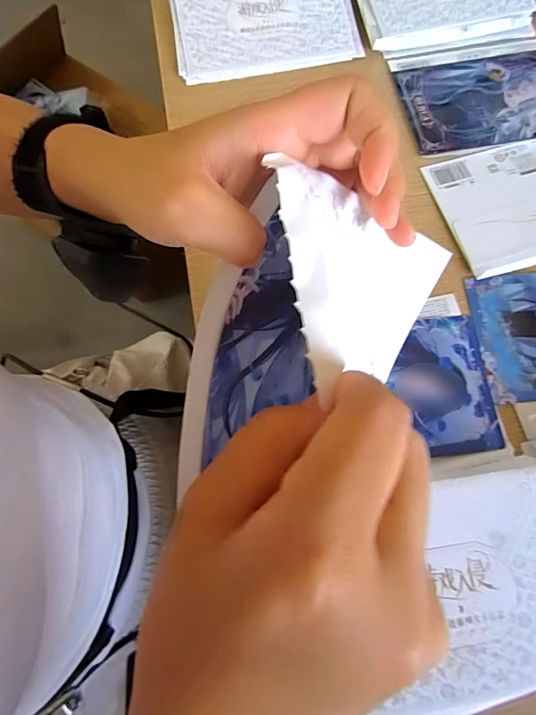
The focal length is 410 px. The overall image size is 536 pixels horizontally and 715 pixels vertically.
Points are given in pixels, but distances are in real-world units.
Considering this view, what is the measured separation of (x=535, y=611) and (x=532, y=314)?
8.53 inches

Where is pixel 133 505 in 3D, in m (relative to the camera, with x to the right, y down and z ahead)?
(-0.112, 0.121, 0.376)

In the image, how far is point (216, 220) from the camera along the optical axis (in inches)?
5.56

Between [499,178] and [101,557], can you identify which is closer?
[101,557]

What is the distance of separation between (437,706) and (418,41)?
1.874ft

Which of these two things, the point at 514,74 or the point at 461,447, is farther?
the point at 514,74

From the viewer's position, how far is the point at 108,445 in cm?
35.2

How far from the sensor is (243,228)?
0.147 metres

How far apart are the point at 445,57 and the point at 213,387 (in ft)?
1.489

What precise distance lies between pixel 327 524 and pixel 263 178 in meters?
0.124

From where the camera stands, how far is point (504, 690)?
261mm

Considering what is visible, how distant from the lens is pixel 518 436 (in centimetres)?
31.2

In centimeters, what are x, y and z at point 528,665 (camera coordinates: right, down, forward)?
(16.5, 18.8, 26.2)

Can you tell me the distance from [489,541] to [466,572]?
1.00 inches

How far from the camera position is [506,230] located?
1.115ft

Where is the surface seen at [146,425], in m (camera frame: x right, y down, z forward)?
(-0.120, 0.063, 0.440)

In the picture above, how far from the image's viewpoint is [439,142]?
1.216 ft

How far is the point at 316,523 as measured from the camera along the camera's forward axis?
0.084m

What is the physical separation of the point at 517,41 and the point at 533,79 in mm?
56

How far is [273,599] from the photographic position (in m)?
0.085

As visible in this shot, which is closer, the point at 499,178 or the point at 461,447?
the point at 461,447
